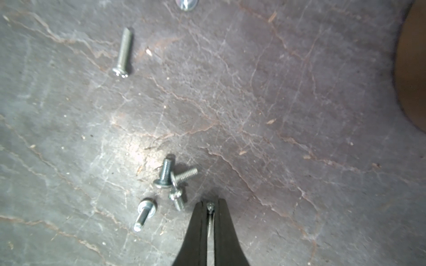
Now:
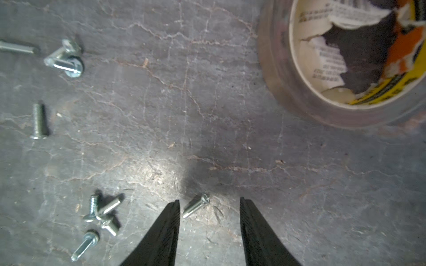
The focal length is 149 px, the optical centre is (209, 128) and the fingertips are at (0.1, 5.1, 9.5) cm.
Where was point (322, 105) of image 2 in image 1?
out of view
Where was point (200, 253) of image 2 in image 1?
[263, 245]
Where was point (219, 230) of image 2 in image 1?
[291, 225]
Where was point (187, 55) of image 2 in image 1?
[321, 22]
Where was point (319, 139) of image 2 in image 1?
[421, 150]
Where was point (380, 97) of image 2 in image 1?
out of view
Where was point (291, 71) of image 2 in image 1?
out of view
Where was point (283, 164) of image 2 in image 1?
[378, 168]
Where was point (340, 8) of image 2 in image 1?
out of view
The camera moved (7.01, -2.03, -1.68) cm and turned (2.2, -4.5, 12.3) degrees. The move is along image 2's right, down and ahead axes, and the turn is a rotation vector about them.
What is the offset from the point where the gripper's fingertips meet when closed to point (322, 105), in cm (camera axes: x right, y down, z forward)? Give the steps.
Match in image 1: out of view, so can't triangulate
Depth ≈ 8.2 cm
Right of the camera = (x - centre x) * depth / focal length = (322 - 209) * 8.2 / 149 = 6.2 cm
Down from the camera = (y - centre y) * depth / focal length = (105 - 128) * 8.2 / 149 = -1.3 cm
Offset = (right, down, depth) - fingertips = (6.2, -1.3, 8.2) - (0.1, 5.1, 9.5) = (6.1, -6.4, -1.3) cm
If I closed now, would that point be between the fingertips? no
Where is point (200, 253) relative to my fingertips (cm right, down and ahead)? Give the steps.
Match in image 1: (263, 245)
Lens distortion: small
Corrected for the turn = (263, 245) rotated by (-2.2, 4.5, -12.3) degrees = (305, 243)
Shift in x = 305 - 200 = 105 px
Pixels from centre = 305 - 209 = 96 px
Depth = (focal length * move right - pixels from centre * move ahead) / shift = (149 * 7.01 - 96 * (-1.68)) / 105 = (1044.49 - (-161.28)) / 105 = 1205.77 / 105 = 11.5 cm
Right of the camera ≈ -0.7 cm
Down from the camera ≈ 9.0 cm
Offset = (right, down, depth) - fingertips = (-0.7, 9.0, 11.5) - (0.1, 5.1, 9.5) = (-0.8, 3.9, 2.0) cm
If I closed now, would that point be between the fingertips? no
